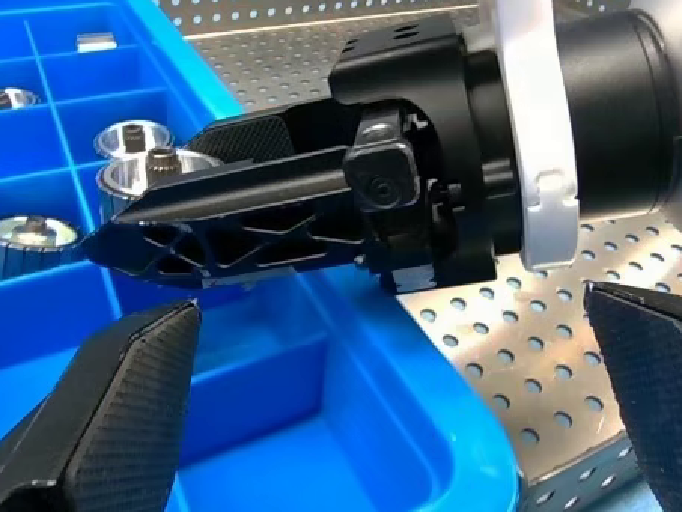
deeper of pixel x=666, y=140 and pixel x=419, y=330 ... pixel x=419, y=330
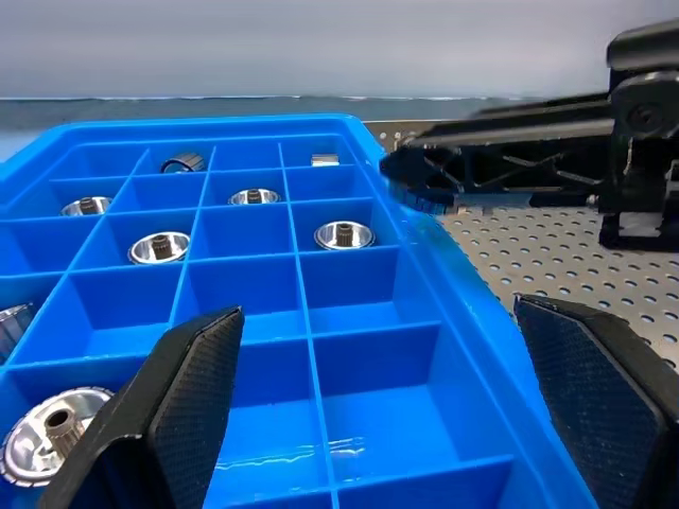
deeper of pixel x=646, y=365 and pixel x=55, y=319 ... pixel x=55, y=319
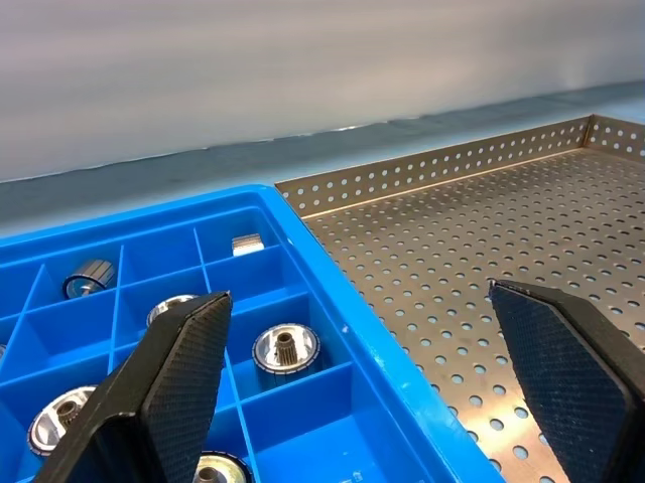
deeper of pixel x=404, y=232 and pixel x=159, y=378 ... pixel x=404, y=232
